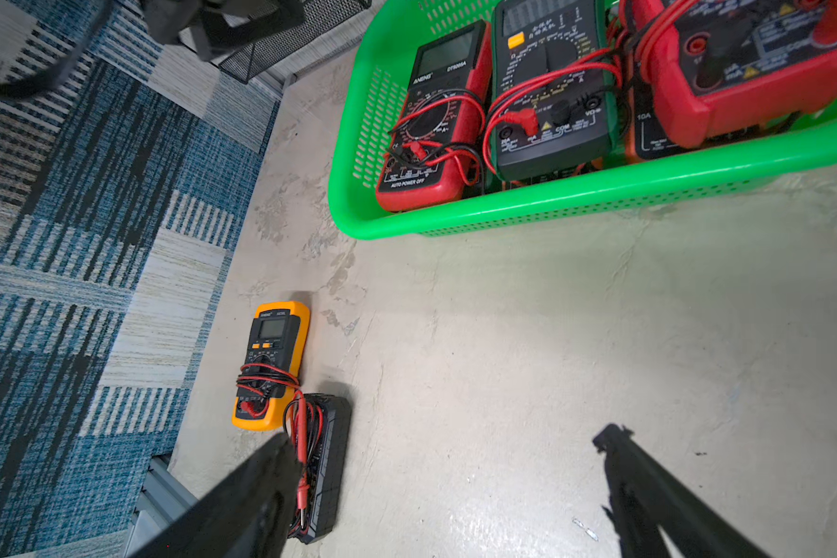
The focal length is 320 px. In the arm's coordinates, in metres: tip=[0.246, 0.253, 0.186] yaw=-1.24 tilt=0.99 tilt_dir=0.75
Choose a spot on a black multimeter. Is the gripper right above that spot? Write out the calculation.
Black multimeter: at (320, 462)
Going straight down, the gripper lands at: (574, 435)
Gap right in the picture ≈ -0.236 m
Gap up in the picture ≈ -0.029 m
Picture right, in the arm's axes = (cos(yaw), sin(yaw)) = (cos(-1.24), sin(-1.24)) = (0.325, -0.946)
Picture up, in the arm's axes = (-sin(yaw), cos(yaw)) = (0.946, 0.325)
Move = gap right · picture right + gap up · picture up = -0.236 · (0.325, -0.946) + (-0.029) · (0.946, 0.325) = (-0.104, 0.214) m
Goal = tip + move = (0.246, 0.253) + (-0.104, 0.214) = (0.142, 0.467) m
Length of the move = √((-0.104)² + 0.214²) = 0.238 m
Lined up (within 0.02 m)? 0.238 ≥ 0.02, so no
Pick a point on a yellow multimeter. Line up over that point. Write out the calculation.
Yellow multimeter: at (270, 360)
Going straight down, the gripper lands at: (574, 435)
Gap right in the picture ≈ -0.332 m
Gap up in the picture ≈ 0.067 m
Picture right, in the arm's axes = (cos(yaw), sin(yaw)) = (cos(-1.24), sin(-1.24)) = (0.325, -0.946)
Picture up, in the arm's axes = (-sin(yaw), cos(yaw)) = (0.946, 0.325)
Move = gap right · picture right + gap up · picture up = -0.332 · (0.325, -0.946) + 0.067 · (0.946, 0.325) = (-0.045, 0.336) m
Goal = tip + move = (0.246, 0.253) + (-0.045, 0.336) = (0.201, 0.589) m
Length of the move = √((-0.045)² + 0.336²) = 0.339 m
Lined up to begin with (within 0.02 m)? 0.339 ≥ 0.02, so no
